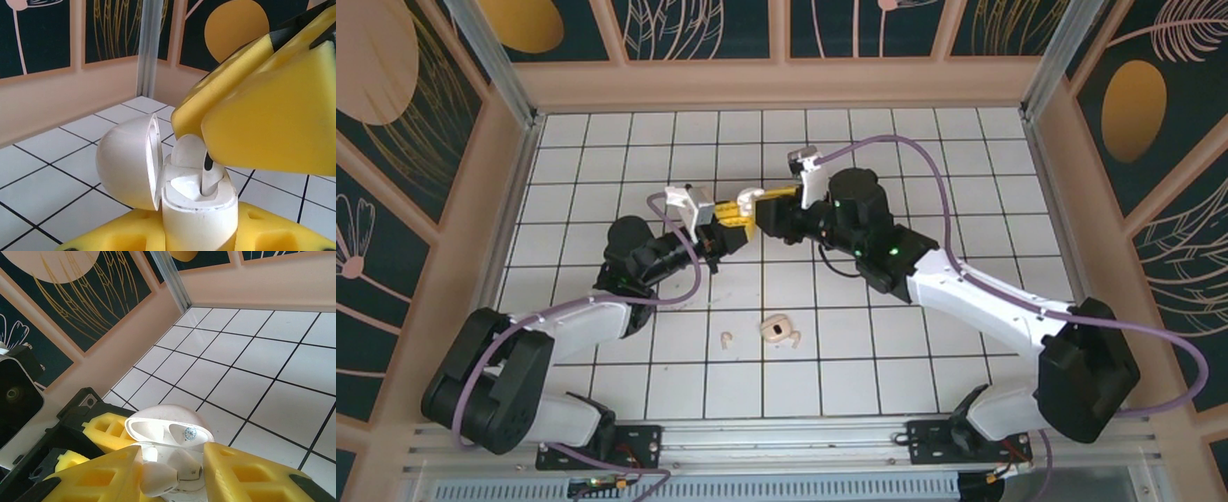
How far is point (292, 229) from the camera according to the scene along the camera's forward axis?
0.077m

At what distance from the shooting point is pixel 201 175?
0.279ft

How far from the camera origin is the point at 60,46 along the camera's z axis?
0.612 meters

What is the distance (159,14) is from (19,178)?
565mm

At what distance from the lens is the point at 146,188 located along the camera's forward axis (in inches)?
3.15

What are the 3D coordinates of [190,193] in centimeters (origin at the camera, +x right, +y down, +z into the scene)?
(0.7, 2.0, 8.2)

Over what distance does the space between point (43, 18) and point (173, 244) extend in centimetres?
59.0

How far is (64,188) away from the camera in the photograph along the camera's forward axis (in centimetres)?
45.2

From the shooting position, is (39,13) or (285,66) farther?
(39,13)

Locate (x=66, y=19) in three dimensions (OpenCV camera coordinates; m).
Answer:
(-0.213, -0.223, 0.602)

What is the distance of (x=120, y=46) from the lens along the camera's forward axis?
771 millimetres

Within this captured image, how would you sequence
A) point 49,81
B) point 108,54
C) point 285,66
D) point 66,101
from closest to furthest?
point 285,66, point 49,81, point 66,101, point 108,54

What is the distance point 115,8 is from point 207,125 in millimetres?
708

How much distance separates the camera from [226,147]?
7.9 centimetres

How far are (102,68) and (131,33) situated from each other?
0.135 meters

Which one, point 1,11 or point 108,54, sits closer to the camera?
point 1,11

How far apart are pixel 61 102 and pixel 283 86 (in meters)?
0.658

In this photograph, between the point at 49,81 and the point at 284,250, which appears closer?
the point at 284,250

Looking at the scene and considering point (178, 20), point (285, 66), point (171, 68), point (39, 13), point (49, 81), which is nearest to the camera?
point (285, 66)

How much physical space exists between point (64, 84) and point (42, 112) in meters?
0.079

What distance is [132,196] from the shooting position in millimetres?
83

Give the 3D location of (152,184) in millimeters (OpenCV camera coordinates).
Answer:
(-4, 16, 80)

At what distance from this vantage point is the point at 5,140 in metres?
0.580
